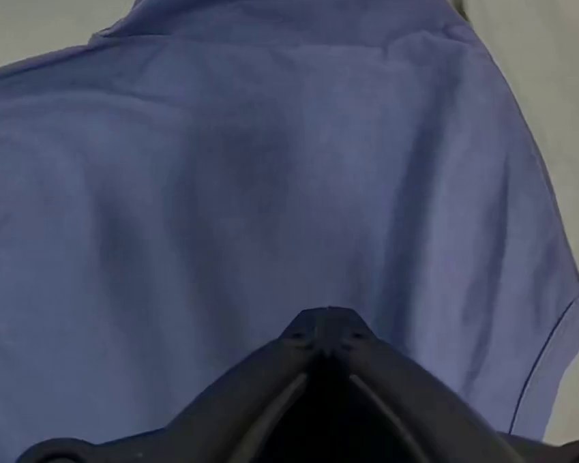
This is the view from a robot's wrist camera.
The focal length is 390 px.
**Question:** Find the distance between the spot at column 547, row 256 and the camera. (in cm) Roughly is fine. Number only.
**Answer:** 13

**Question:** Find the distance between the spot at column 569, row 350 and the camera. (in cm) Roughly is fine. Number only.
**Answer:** 12

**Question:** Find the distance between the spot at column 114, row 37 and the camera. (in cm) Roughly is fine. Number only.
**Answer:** 21

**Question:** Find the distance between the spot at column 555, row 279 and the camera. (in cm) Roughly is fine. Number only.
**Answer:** 13

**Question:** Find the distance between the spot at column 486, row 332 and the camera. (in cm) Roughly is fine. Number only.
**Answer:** 13

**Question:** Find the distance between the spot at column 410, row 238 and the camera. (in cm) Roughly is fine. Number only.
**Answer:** 15

